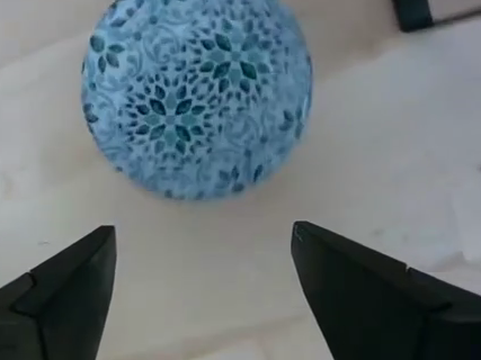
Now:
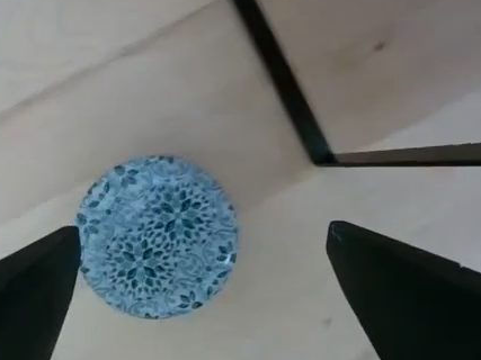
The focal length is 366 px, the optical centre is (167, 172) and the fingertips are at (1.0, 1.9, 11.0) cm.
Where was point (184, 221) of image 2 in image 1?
[243, 65]
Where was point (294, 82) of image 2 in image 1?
out of view
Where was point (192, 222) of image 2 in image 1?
[254, 68]
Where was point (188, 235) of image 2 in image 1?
[245, 88]
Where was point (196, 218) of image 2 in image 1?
[261, 65]
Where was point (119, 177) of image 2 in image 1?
out of view
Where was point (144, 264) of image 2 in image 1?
[177, 122]
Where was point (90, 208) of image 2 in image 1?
[112, 29]
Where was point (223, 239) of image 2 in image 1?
[291, 100]
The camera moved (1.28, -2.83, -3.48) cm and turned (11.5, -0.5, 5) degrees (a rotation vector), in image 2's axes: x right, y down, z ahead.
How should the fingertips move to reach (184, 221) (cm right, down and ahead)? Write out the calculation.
In image 1: (243, 65)
Lens distortion: small
Corrected for the turn = (243, 65) rotated by (-11.5, 0.5, -5) degrees = (237, 135)
Parallax in y = 135 - 221 = -86 px
Pixels from centre = 135 - 172 = -37 px
Depth = (focal length * move down - pixels from centre * move ahead) / parallax = (366 * (-2.83) - (-37) * (-3.48)) / (-86) = (-1035.78 - 128.76) / (-86) = -1164.54 / (-86) = 13.5 cm
Right of the camera = (x - centre x) * depth / focal length = (184 - 167) * 13.5 / 366 = 0.6 cm
Down from the camera = (y - centre y) * depth / focal length = (221 - 172) * 13.5 / 366 = 1.8 cm
Offset = (right, down, depth) - fingertips = (0.6, 1.8, 13.5) - (1.0, 1.9, 11.0) = (-0.4, -0.1, 2.5) cm
Is that point where the fingertips would close? no
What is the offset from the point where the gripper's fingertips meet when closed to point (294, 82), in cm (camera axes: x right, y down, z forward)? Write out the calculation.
In image 1: out of view, so can't triangulate
Depth ~ 17.1 cm
Right of the camera = (x - centre x) * depth / focal length = (294 - 167) * 17.1 / 366 = 5.9 cm
Down from the camera = (y - centre y) * depth / focal length = (82 - 172) * 17.1 / 366 = -4.2 cm
Offset = (right, down, depth) - fingertips = (5.9, -4.2, 17.1) - (1.0, 1.9, 11.0) = (4.9, -6.1, 6.1) cm
Is that point where the fingertips would close? no
